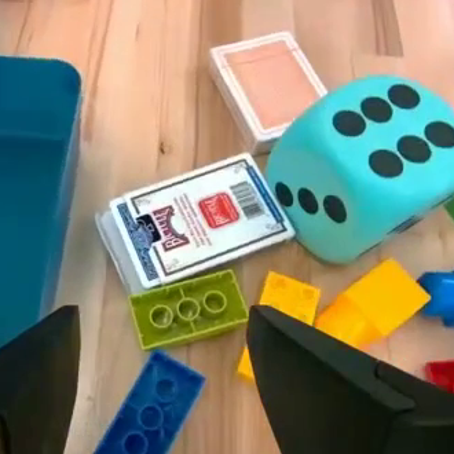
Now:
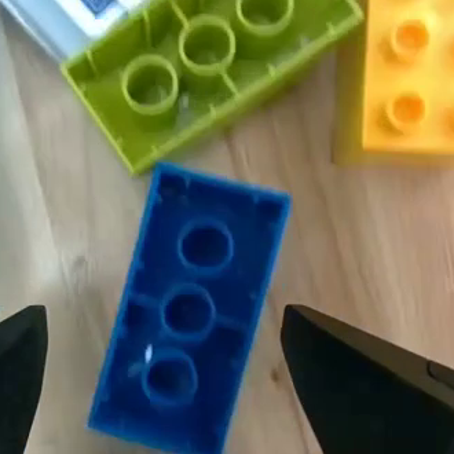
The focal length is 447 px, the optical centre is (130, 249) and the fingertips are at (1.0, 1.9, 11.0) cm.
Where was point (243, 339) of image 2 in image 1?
[170, 436]
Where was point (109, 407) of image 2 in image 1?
[104, 452]
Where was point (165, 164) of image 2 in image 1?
[157, 349]
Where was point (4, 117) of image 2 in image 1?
[92, 302]
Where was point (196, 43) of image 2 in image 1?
[184, 305]
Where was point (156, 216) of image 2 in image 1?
[148, 369]
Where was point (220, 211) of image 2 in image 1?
[175, 375]
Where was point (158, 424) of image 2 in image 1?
out of view
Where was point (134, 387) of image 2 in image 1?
[117, 445]
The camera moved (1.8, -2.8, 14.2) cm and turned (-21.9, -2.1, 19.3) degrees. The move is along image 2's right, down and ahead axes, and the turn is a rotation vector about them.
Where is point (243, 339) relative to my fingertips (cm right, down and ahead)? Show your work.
In image 1: (170, 436)
Lens distortion: small
With the camera's turn undone = (170, 436) rotated by (21.9, 2.1, -19.3) degrees = (211, 234)
Shift in y = 234 - 339 = -105 px
Pixels from centre = 234 - 249 = -15 px
Depth = (focal length * move down - pixels from centre * move ahead) / shift = (447 * (-2.8) - (-15) * 14.2) / (-105) = (-1251.6 - (-213)) / (-105) = -1038.6 / (-105) = 9.9 cm
Right of the camera = (x - centre x) * depth / focal length = (243 - 130) * 9.9 / 447 = 2.5 cm
Down from the camera = (y - centre y) * depth / focal length = (339 - 249) * 9.9 / 447 = 2.0 cm
Offset = (right, down, depth) - fingertips = (2.5, 2.0, 9.9) - (1.0, 1.9, 11.0) = (1.5, 0.1, -1.1) cm
If I closed now, would that point be between the fingertips? yes
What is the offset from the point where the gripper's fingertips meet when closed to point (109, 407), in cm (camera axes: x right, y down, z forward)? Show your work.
In image 1: (104, 452)
Lens distortion: small
With the camera's turn undone = (104, 452) rotated by (21.9, 2.1, -19.3) degrees = (157, 267)
Shift in y = 267 - 407 = -140 px
Pixels from centre = 267 - 249 = 18 px
Depth = (focal length * move down - pixels from centre * move ahead) / shift = (447 * (-2.8) - 18 * 14.2) / (-140) = (-1251.6 - 255.6) / (-140) = -1507.2 / (-140) = 10.8 cm
Right of the camera = (x - centre x) * depth / focal length = (109 - 130) * 10.8 / 447 = -0.5 cm
Down from the camera = (y - centre y) * depth / focal length = (407 - 249) * 10.8 / 447 = 3.8 cm
Offset = (right, down, depth) - fingertips = (-0.5, 3.8, 10.8) - (1.0, 1.9, 11.0) = (-1.5, 1.9, -0.2) cm
If I closed now, would that point be between the fingertips? maybe
